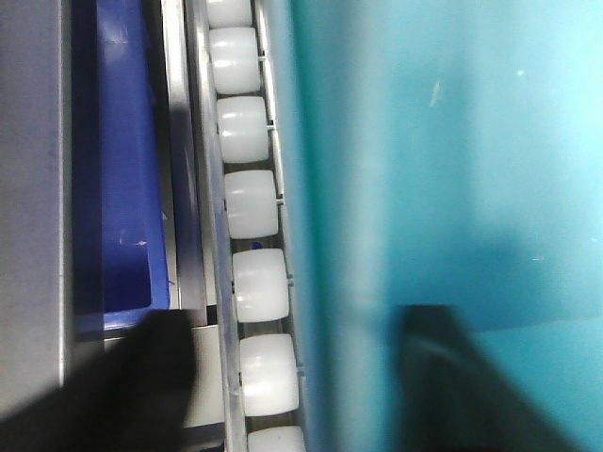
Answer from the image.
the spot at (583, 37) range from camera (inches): 7.8
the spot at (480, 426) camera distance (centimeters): 7.6
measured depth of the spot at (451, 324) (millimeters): 96
